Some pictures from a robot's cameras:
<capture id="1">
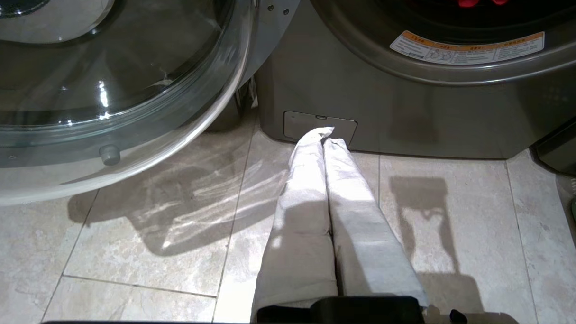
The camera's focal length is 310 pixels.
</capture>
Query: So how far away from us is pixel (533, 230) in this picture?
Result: 704 mm
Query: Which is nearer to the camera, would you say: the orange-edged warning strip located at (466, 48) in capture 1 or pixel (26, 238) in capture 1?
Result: The orange-edged warning strip located at (466, 48) in capture 1
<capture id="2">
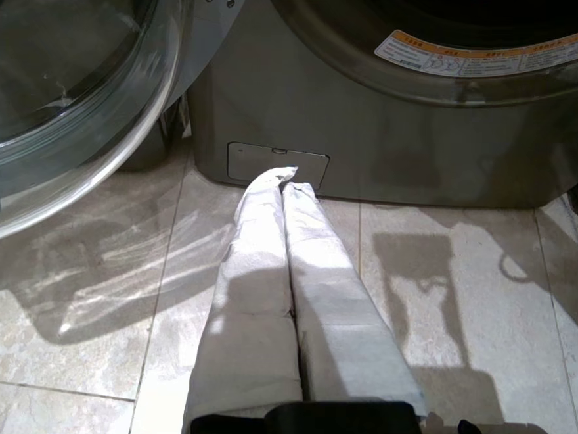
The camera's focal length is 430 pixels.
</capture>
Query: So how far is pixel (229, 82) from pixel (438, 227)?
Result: 477 mm
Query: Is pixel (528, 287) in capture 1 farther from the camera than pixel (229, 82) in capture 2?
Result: Yes
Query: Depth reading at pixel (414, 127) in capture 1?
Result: 663 mm
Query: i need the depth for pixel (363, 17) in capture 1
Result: 478 mm
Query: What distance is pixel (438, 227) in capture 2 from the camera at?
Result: 814 mm
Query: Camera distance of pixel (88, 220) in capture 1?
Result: 702 mm
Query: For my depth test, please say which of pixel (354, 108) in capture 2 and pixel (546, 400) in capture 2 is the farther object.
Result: Pixel (546, 400) in capture 2
